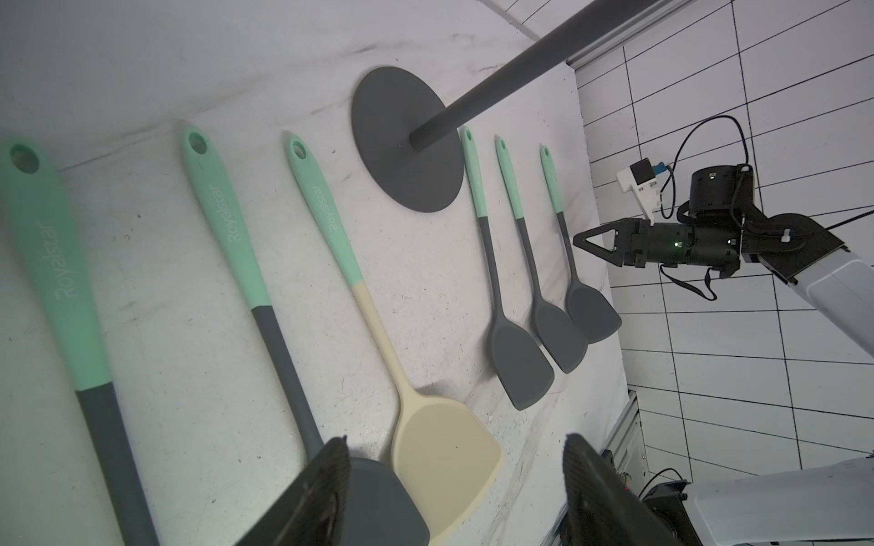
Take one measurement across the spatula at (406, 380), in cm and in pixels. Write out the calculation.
True size: about 30.9 cm
Endpoints: (286, 145), (473, 509)
Size in pixels = sqrt((473 - 286)^2 + (509 - 145)^2) = 409 px
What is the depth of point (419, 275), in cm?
30.8
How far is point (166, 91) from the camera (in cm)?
18.3
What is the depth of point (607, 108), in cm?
64.6
